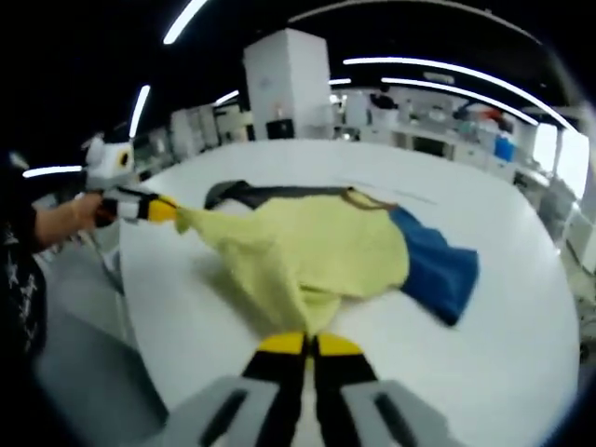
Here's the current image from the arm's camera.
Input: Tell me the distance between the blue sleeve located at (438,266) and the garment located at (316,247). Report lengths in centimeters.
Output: 17.7
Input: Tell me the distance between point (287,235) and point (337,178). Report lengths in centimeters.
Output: 29.8
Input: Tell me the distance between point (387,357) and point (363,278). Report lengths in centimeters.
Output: 10.2
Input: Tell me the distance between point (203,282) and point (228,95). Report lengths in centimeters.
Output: 646.1
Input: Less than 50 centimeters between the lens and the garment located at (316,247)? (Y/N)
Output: Y
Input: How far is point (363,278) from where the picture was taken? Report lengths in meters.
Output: 0.232
